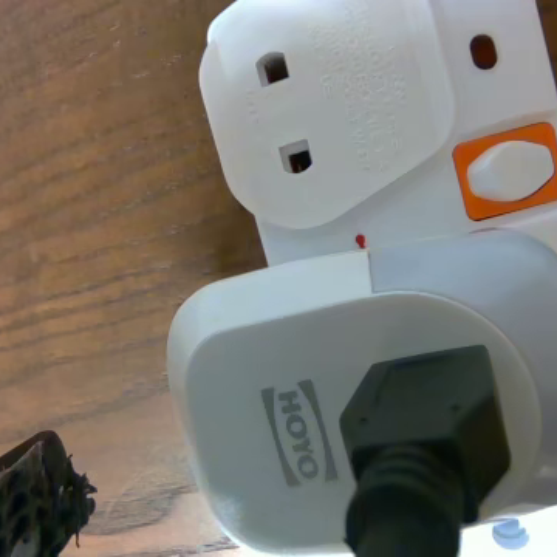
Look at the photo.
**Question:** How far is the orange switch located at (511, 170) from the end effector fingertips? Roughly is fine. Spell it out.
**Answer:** Seven centimetres.

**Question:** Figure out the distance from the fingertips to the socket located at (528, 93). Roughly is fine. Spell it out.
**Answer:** Nine centimetres.

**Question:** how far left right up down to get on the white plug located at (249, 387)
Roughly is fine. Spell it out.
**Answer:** Left: one centimetre, up: two centimetres.

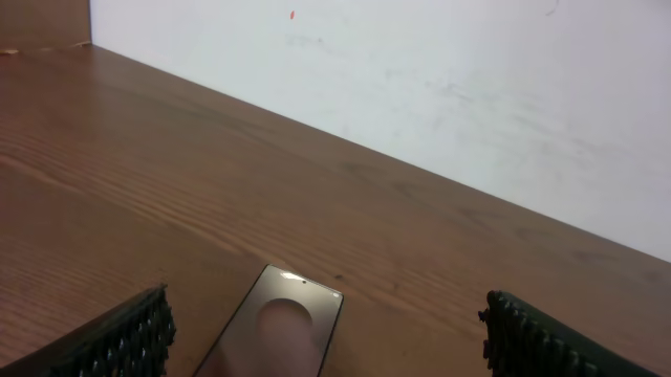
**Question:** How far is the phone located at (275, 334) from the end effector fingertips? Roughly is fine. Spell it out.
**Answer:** Nineteen centimetres.

